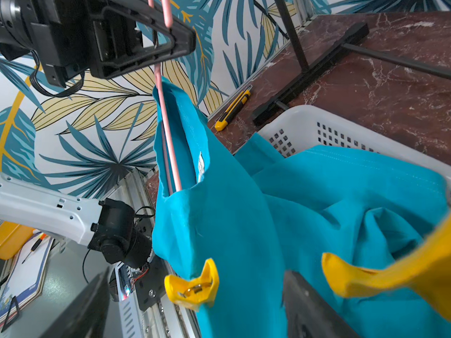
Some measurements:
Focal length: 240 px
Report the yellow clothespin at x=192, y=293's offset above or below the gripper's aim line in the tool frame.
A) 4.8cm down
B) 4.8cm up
A)
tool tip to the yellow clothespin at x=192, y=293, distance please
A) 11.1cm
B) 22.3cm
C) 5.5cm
C)
